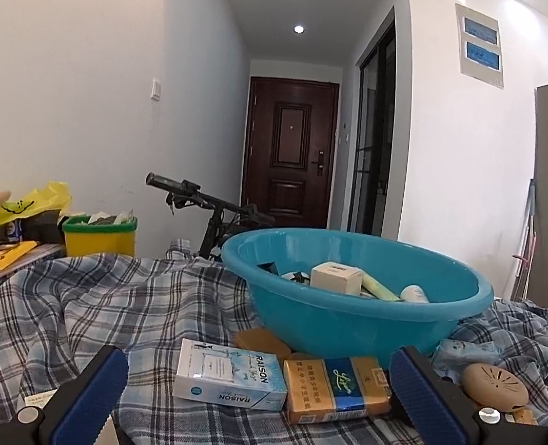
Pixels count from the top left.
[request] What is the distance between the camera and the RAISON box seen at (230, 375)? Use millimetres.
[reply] 221 millimetres
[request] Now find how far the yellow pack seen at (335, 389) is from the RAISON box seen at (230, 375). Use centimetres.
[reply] 8.4 centimetres
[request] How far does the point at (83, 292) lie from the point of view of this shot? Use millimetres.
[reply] 379 millimetres
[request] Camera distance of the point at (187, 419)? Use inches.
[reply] 7.5 inches
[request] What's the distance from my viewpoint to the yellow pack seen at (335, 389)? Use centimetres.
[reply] 21.9 centimetres
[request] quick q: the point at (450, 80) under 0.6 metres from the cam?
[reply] no
